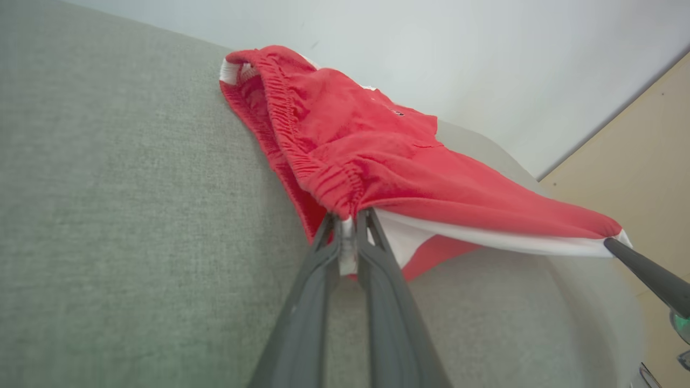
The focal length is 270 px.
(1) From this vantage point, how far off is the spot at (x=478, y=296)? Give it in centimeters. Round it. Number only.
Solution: 19
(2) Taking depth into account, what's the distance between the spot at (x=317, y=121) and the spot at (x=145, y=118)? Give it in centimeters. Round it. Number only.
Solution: 11
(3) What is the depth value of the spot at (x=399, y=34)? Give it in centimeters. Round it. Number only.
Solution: 52
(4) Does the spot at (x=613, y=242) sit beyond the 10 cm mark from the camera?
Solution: Yep.
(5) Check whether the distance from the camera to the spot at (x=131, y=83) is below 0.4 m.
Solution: Yep.
